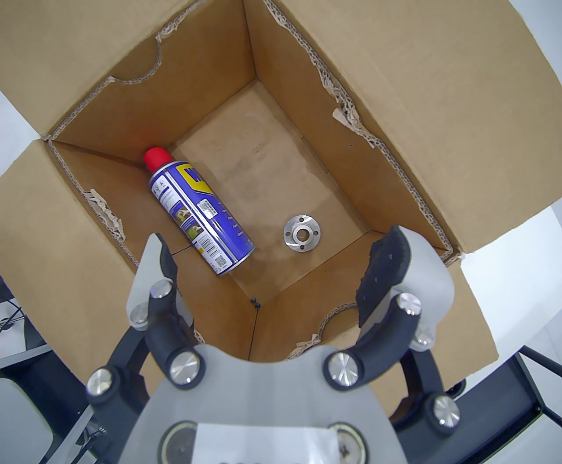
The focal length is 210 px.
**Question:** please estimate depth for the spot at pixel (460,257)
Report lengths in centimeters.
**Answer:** 16.8 centimetres.

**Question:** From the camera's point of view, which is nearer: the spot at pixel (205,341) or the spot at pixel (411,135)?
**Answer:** The spot at pixel (411,135), it seems.

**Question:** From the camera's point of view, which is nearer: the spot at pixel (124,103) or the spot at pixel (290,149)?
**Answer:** The closer one is the spot at pixel (124,103).

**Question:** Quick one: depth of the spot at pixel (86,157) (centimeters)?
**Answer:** Its depth is about 20.9 centimetres.

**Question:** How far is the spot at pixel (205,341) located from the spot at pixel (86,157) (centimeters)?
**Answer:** I'd say 22.1 centimetres.

